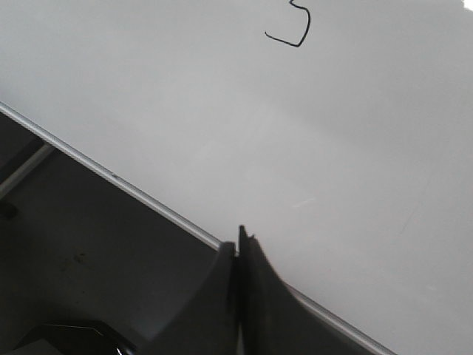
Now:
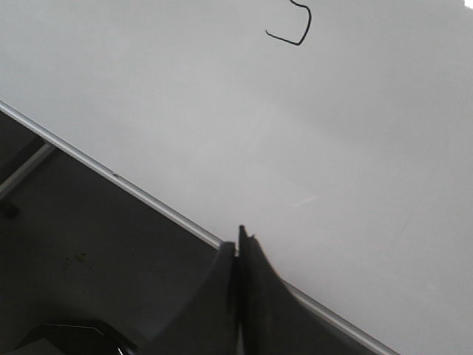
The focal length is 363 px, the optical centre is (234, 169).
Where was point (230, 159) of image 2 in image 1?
[229, 160]
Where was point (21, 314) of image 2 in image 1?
[19, 315]
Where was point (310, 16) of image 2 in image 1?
[309, 18]
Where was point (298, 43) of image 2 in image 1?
[297, 44]
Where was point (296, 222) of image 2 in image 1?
[295, 223]
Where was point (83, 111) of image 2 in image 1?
[82, 111]
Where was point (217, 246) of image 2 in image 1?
[216, 246]
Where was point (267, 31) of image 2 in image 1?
[266, 33]
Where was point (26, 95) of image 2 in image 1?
[25, 95]
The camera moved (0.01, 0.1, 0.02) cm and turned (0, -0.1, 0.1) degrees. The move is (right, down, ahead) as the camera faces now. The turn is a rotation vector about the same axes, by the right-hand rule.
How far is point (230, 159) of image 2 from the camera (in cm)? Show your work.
In image 1: (229, 160)
Lens distortion: small
Corrected for the turn = (229, 160) rotated by (0, 0.1, -0.1) degrees = (230, 160)
Parallax in y = 160 - 159 = 1 px, too small to triangulate
Depth ~ 43.2 cm
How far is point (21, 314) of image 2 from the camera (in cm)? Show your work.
In image 1: (19, 315)
Lens distortion: small
Corrected for the turn = (19, 315) rotated by (0, 0.1, -0.1) degrees = (20, 315)
Parallax in x = 20 - 21 = -1 px, too small to triangulate
Depth ~ 110.3 cm
